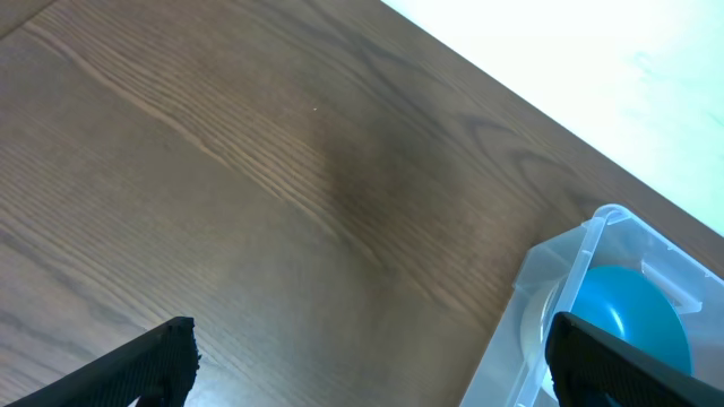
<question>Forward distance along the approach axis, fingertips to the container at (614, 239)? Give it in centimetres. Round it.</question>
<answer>28</answer>
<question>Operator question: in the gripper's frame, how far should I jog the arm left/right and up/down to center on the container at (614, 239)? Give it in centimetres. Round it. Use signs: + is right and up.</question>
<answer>28, -14</answer>
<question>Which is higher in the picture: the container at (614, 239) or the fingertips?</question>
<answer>the container at (614, 239)</answer>
